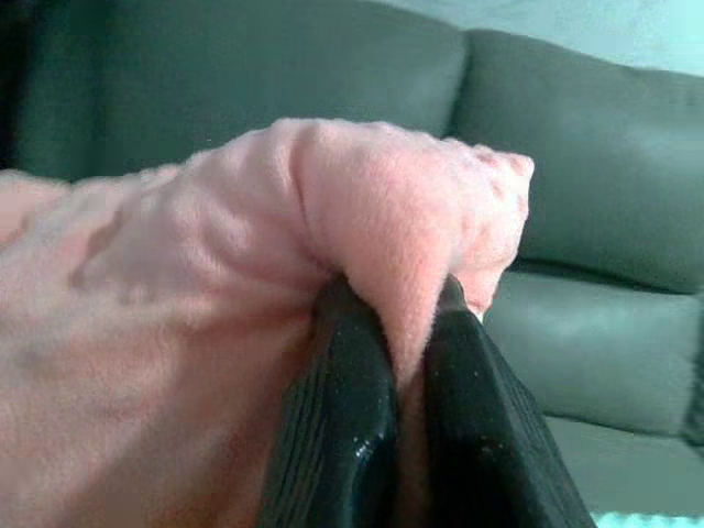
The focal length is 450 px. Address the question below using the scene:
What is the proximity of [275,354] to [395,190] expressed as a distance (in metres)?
0.040

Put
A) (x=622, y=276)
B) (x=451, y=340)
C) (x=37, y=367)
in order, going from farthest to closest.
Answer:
(x=622, y=276)
(x=37, y=367)
(x=451, y=340)

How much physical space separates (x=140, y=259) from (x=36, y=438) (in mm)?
40

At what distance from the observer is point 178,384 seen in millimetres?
86

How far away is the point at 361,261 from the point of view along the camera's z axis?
7.5 cm

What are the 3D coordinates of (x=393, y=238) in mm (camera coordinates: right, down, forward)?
(7, -4, 72)

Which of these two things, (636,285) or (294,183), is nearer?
(294,183)

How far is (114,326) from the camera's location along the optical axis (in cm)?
9.1

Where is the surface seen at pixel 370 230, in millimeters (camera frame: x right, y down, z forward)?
(3, -6, 76)

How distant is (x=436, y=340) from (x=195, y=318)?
0.170 ft

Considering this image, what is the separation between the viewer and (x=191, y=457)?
0.259 ft

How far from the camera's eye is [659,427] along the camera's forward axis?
2.837 ft

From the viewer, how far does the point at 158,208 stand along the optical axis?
10.8 cm

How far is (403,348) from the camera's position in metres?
0.065

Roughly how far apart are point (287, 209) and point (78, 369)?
5.1 centimetres

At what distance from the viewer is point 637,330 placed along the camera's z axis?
2.823 ft

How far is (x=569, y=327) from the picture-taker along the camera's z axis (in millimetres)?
849

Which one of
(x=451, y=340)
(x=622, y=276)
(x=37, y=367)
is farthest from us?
(x=622, y=276)

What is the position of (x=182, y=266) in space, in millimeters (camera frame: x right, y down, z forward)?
(-37, 1, 97)

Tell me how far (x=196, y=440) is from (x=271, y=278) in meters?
0.033

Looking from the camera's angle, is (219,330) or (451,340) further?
(219,330)

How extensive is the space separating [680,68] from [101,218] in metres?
1.197

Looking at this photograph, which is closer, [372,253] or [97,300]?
[372,253]
